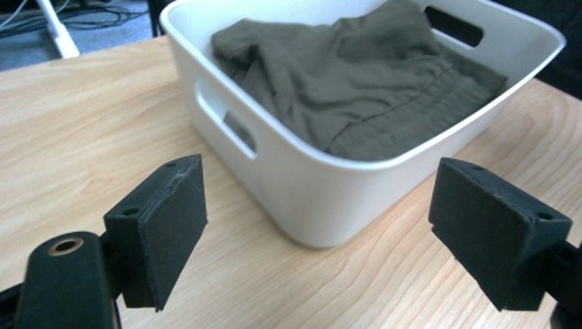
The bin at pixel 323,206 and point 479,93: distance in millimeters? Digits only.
217
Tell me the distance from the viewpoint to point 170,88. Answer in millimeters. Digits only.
300
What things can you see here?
I can see a white bin with dark cloth inside, a wooden tabletop, black gripper fingers, and some cables in the background.
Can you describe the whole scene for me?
A white plastic bin with rounded corners and cut-out handles sits on a light wooden surface, with a crumpled dark olive-grey piece of fabric inside it. Two black gripper fingers reach in from the left and right edges of the view. In the top left corner, dark cables lie on a greyish floor beyond the table.
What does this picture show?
It shows a robot gripper's open black fingers in front of a white bin holding a dark, crumpled piece of fabric on a wooden table.
